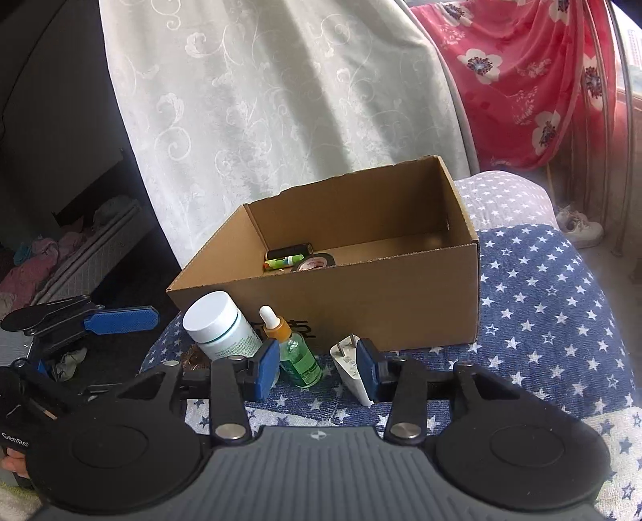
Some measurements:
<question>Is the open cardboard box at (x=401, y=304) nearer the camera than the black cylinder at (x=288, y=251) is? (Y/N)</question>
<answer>Y</answer>
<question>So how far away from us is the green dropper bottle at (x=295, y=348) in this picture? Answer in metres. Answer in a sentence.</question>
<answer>In this image, the depth of the green dropper bottle at (x=295, y=348) is roughly 0.253 metres.</answer>
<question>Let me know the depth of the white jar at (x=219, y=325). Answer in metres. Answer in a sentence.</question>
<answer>The white jar at (x=219, y=325) sits 0.234 metres from the camera.</answer>
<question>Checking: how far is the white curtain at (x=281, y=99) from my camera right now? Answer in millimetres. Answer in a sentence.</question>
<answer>From the viewpoint of this photo, the white curtain at (x=281, y=99) is 842 millimetres away.</answer>
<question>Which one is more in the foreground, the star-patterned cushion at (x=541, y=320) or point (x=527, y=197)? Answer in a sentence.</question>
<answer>Of the star-patterned cushion at (x=541, y=320) and point (x=527, y=197), the shallower in depth is the star-patterned cushion at (x=541, y=320).</answer>
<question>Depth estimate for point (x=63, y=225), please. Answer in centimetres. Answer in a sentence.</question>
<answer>Point (x=63, y=225) sits 241.1 centimetres from the camera.</answer>
